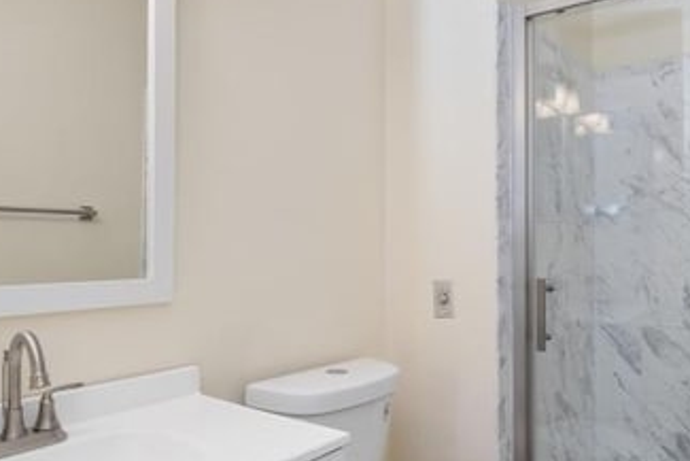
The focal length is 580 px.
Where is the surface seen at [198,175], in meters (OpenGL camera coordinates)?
(-0.33, 0.12, -1.38)

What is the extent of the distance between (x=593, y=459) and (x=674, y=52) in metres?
1.55

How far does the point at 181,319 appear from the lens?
52.1 inches

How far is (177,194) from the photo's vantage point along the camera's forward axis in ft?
4.37

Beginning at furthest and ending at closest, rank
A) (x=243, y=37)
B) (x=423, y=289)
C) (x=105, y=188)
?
(x=423, y=289), (x=243, y=37), (x=105, y=188)

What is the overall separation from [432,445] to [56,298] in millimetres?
1148

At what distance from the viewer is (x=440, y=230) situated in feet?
5.81

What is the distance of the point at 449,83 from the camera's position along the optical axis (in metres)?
1.77

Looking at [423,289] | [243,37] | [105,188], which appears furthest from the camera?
[423,289]

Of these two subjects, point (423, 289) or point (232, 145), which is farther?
point (423, 289)

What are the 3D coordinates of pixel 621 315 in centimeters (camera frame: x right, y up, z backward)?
(108, -33, -211)

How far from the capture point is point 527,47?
178 centimetres

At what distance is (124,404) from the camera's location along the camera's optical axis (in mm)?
1190

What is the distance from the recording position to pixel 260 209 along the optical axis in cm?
150

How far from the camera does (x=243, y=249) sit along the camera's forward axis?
4.78 ft

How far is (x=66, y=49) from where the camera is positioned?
1.21 meters

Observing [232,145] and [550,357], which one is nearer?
[232,145]

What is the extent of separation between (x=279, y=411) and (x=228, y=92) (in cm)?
77

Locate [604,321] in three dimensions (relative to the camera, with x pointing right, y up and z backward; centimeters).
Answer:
(102, -36, -213)

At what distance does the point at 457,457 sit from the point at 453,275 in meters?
0.56

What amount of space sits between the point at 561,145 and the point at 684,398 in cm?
105

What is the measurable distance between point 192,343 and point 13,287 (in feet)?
1.24
